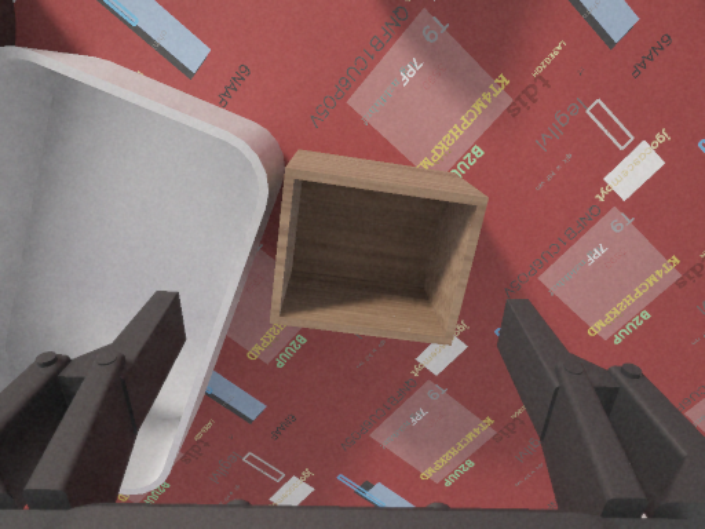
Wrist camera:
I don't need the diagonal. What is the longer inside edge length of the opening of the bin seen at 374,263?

79 mm.

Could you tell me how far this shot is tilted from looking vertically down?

20 degrees.

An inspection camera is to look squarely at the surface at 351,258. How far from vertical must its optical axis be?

0 degrees.

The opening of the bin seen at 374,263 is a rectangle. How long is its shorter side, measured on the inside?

65 mm.

